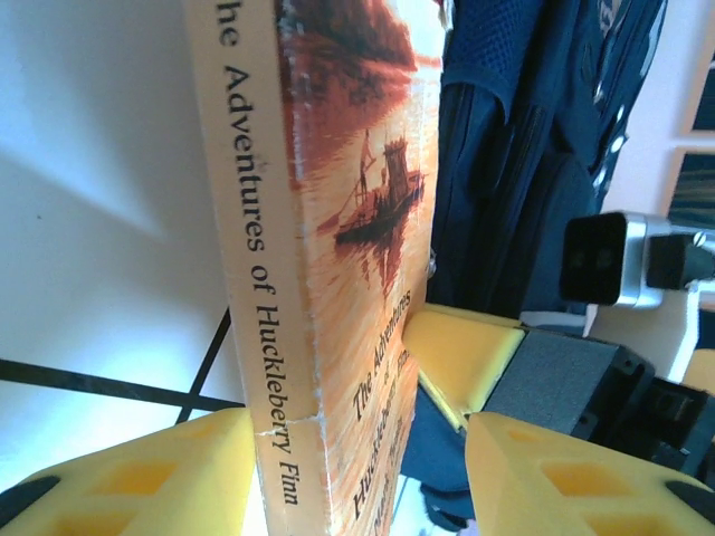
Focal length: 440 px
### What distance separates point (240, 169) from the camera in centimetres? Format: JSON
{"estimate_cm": 6.8}

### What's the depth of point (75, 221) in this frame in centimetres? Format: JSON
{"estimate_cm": 9.0}

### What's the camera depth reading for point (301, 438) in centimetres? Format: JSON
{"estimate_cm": 8.8}

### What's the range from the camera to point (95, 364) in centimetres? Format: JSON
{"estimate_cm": 9.9}

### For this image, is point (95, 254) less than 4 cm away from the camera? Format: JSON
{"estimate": false}

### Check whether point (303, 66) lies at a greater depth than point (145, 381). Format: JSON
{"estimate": false}

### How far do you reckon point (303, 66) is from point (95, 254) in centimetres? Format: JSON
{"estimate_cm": 6.2}

